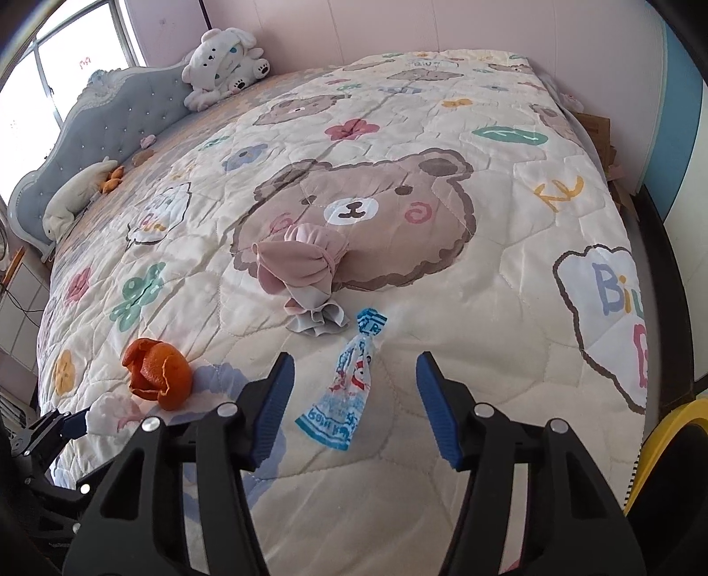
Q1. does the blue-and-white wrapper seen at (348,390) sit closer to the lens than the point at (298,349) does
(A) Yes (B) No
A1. (A)

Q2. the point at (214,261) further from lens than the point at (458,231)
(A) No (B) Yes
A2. (B)

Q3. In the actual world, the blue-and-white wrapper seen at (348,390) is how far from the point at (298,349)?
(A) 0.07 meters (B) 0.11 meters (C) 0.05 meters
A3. (C)

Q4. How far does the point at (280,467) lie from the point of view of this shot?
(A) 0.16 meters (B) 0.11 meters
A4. (B)

